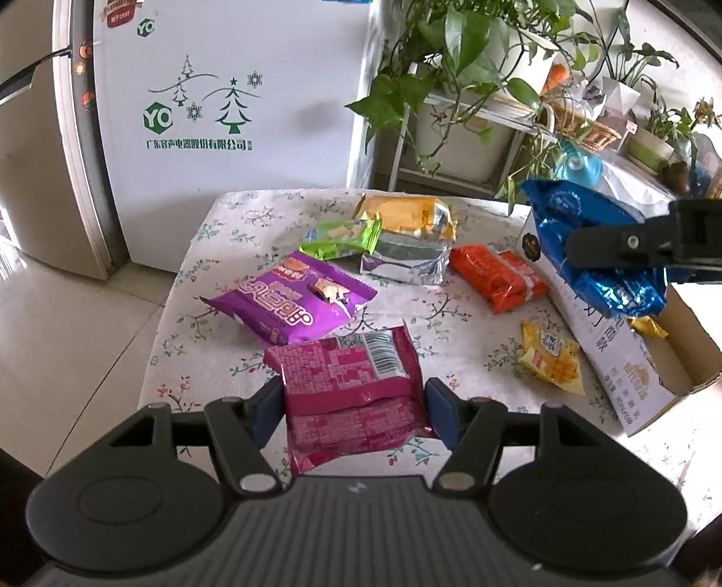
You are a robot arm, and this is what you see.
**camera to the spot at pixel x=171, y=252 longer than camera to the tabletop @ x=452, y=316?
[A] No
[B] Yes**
B

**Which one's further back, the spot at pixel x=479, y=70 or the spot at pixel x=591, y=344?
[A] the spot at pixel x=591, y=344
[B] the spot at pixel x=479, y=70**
B

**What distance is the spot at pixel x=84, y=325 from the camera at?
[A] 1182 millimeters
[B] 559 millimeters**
B

